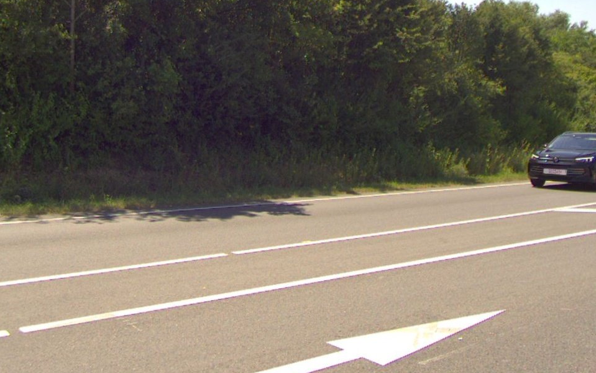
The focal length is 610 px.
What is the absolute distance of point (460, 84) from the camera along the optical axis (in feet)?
90.0

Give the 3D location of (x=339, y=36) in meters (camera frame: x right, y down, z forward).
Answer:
(1.41, -4.99, 21.40)

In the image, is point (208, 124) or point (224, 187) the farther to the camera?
point (208, 124)

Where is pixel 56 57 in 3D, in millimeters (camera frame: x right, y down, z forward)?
(-5557, -2840, 13312)

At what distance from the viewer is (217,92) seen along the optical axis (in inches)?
668

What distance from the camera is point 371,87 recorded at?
22057 millimetres

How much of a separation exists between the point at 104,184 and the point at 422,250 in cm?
820

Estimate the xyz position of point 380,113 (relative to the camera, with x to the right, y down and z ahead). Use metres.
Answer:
(2.93, -2.60, 23.28)

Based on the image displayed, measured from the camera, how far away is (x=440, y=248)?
8379 millimetres

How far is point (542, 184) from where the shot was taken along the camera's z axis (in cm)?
1922

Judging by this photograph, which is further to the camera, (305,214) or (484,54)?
(484,54)

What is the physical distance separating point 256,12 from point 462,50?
1348 cm

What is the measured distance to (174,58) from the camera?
15.6 meters

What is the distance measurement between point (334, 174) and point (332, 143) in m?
1.83

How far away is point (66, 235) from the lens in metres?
7.80

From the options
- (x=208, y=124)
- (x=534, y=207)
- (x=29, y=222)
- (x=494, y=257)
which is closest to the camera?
(x=494, y=257)

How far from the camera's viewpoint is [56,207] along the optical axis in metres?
10.3

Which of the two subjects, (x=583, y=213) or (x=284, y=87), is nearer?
(x=583, y=213)

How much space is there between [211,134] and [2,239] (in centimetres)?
1057

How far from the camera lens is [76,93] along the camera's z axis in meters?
13.7

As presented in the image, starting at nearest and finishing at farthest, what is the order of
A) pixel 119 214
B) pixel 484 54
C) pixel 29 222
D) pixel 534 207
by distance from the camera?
pixel 29 222, pixel 119 214, pixel 534 207, pixel 484 54

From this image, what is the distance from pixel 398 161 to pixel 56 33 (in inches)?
499

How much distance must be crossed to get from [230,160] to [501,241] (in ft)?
30.7
